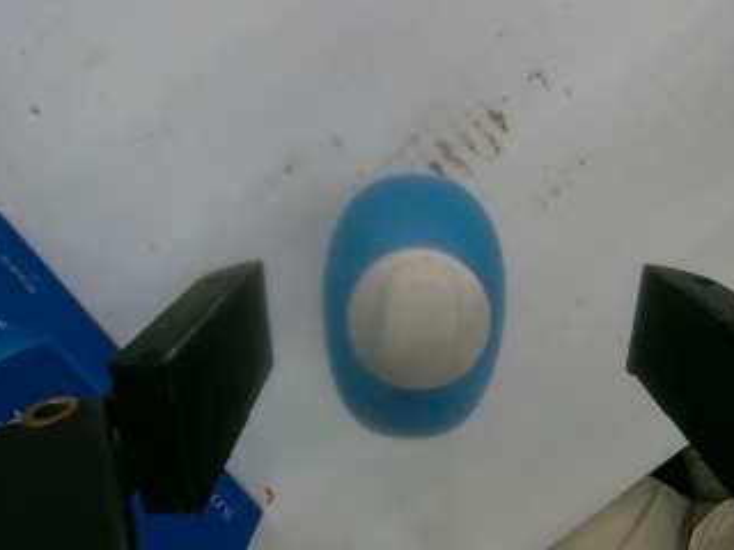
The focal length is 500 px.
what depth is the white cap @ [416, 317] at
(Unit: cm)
approximately 10.5 centimetres
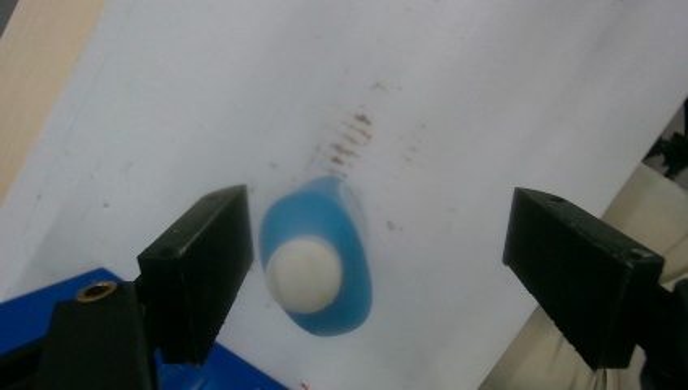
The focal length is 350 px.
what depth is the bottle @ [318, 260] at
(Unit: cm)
approximately 14.6 centimetres
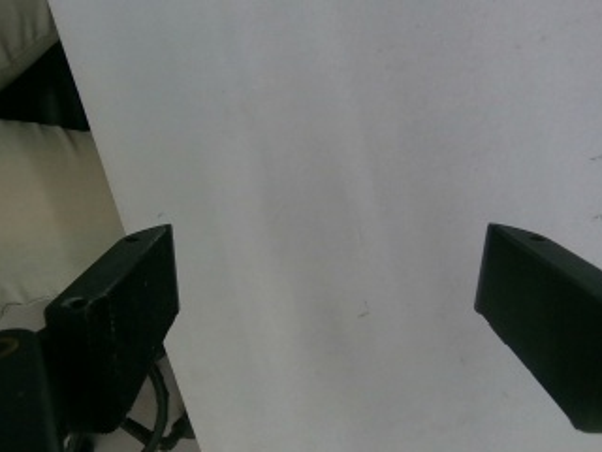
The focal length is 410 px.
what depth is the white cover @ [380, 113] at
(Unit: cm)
approximately 18.8 centimetres
